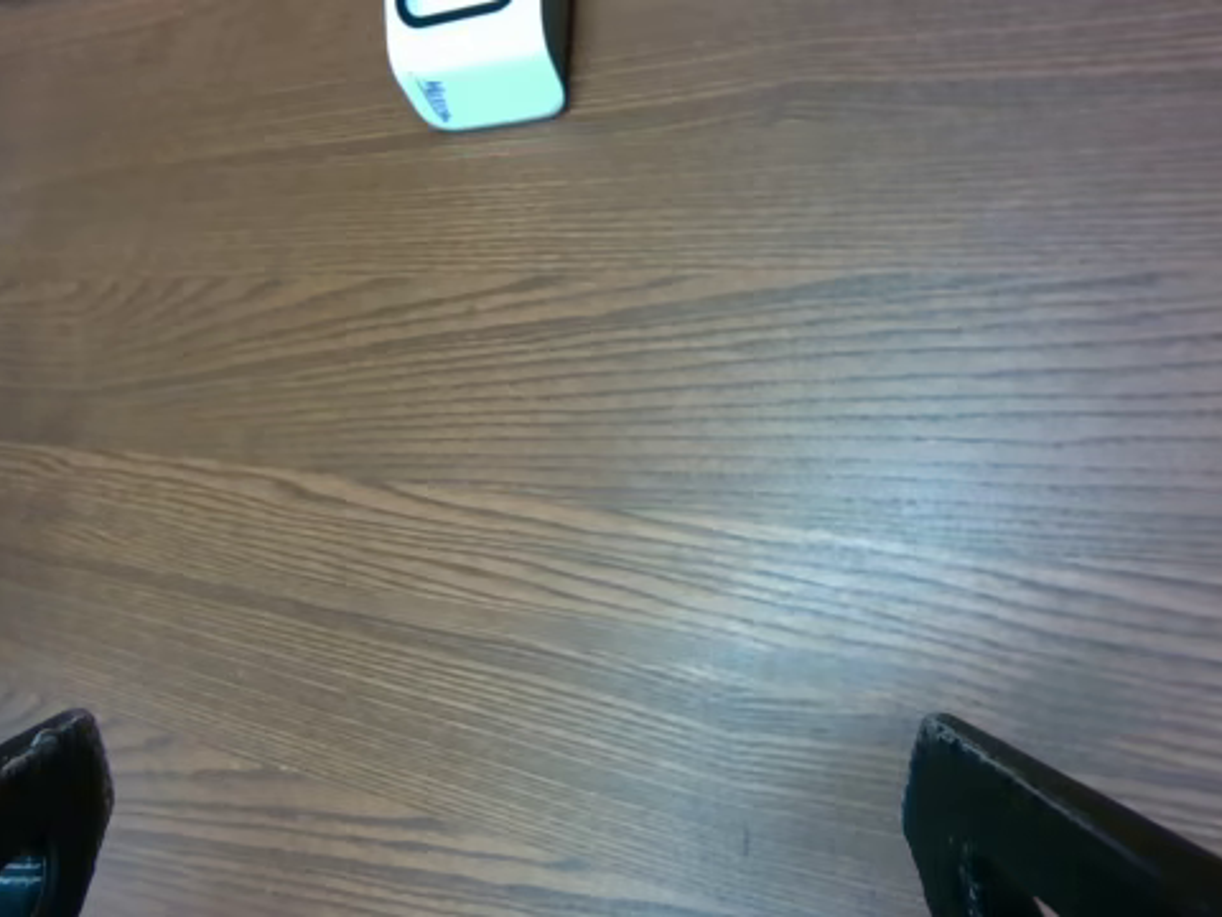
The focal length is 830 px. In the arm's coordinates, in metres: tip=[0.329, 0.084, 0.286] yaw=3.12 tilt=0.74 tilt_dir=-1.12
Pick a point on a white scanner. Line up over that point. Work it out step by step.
White scanner: at (477, 52)
Going straight down, the gripper lands at: (759, 669)
Gap right in the image ≈ -0.118 m
Gap up in the image ≈ 0.305 m
Image right, in the arm's axes = (cos(yaw), sin(yaw)) = (cos(3.12), sin(3.12)) = (-1.000, 0.022)
Image up, in the arm's axes = (-sin(yaw), cos(yaw)) = (-0.022, -1.000)
Move = gap right · image right + gap up · image up = -0.118 · (-1.000, 0.022) + 0.305 · (-0.022, -1.000) = (0.111, -0.308) m
Goal = tip + move = (0.329, 0.084) + (0.111, -0.308) = (0.440, -0.224) m
Distance to move = √(0.111² + (-0.308)²) = 0.327 m
Lined up before moving (within 0.02 m)? 0.327 ≥ 0.02, so no
